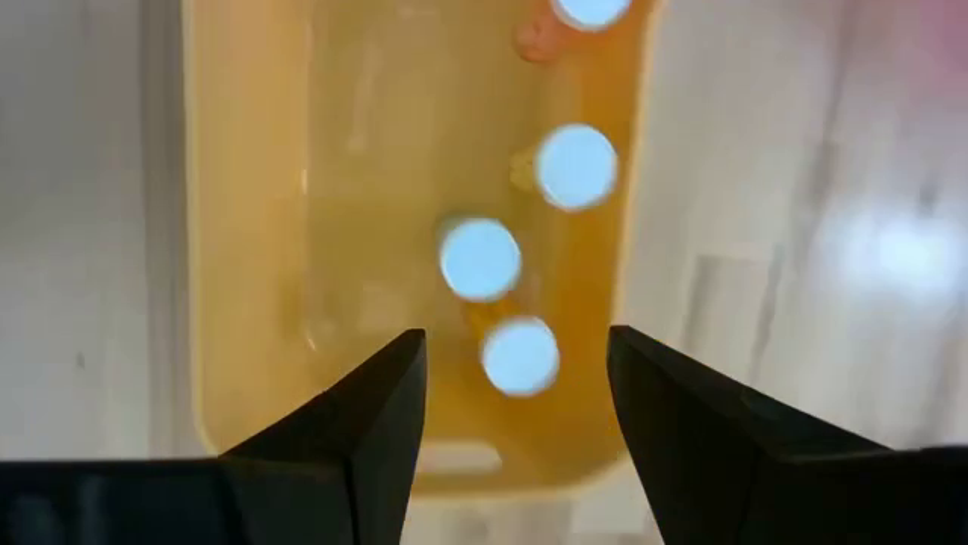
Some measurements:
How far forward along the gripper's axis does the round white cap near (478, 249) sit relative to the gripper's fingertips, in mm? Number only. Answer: 58
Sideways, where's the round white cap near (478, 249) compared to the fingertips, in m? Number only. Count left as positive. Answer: 0.012
